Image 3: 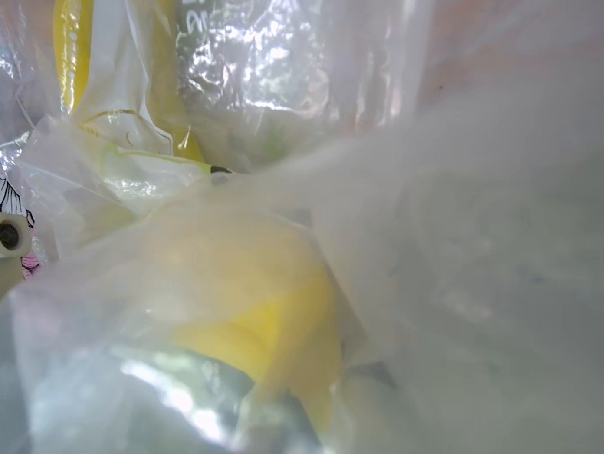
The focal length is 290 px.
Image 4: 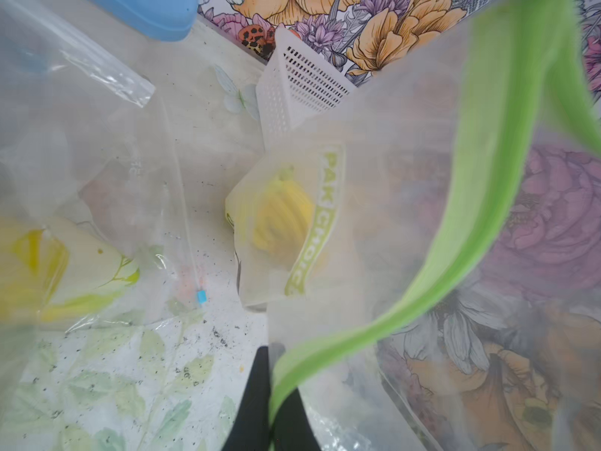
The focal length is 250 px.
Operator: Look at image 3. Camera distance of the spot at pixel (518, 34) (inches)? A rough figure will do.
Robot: 4 inches
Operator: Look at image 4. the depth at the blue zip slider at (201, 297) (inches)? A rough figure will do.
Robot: 12 inches
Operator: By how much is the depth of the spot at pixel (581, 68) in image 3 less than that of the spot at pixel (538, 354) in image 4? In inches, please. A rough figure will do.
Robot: 18 inches
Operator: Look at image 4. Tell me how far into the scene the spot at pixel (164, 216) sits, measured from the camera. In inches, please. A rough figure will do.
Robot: 12 inches
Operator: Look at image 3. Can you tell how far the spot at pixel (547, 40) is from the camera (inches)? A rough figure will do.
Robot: 4 inches
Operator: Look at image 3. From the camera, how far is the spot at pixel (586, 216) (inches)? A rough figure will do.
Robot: 4 inches
